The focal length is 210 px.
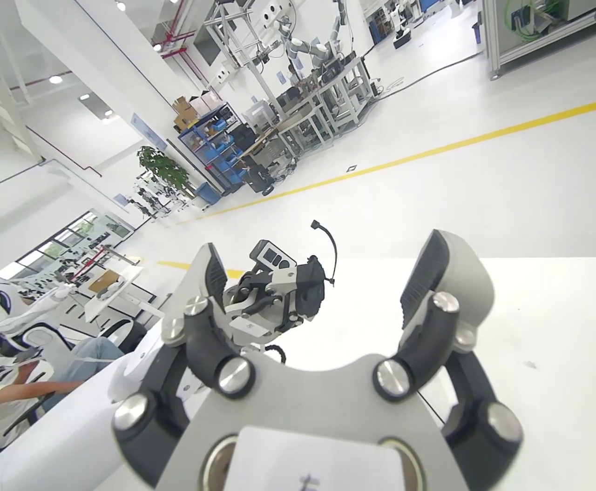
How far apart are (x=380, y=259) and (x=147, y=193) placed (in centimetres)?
715.8

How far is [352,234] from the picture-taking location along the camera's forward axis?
1.772 metres

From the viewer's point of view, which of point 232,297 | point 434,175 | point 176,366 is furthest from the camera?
point 434,175

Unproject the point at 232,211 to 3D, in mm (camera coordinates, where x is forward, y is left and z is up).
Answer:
(4141, 1682, 355)

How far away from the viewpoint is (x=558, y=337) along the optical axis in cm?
28.9

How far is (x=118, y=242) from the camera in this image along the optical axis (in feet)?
17.893

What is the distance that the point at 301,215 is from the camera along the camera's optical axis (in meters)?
2.500

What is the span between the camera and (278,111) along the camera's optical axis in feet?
13.194

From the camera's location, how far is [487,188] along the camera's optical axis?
1.363 m

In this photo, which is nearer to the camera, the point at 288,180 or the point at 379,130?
the point at 379,130

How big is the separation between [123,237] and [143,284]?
2858 mm

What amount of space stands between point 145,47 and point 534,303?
266.20 inches

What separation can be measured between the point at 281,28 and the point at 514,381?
424.2cm

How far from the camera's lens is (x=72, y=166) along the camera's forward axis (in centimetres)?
483.2

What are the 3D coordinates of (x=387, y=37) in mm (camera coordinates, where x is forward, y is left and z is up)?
(5120, -1764, 4747)

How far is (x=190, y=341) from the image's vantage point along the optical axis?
0.226 feet

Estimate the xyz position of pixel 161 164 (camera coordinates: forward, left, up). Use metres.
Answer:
(4.738, 3.533, 1.493)

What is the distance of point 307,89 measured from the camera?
12.256ft

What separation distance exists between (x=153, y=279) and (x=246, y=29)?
15.702 ft

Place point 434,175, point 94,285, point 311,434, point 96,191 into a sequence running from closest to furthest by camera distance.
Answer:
point 311,434 < point 434,175 < point 94,285 < point 96,191

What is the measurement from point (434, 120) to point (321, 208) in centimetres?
162.6

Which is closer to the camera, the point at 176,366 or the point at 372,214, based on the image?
the point at 176,366

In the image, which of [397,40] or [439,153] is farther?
[397,40]
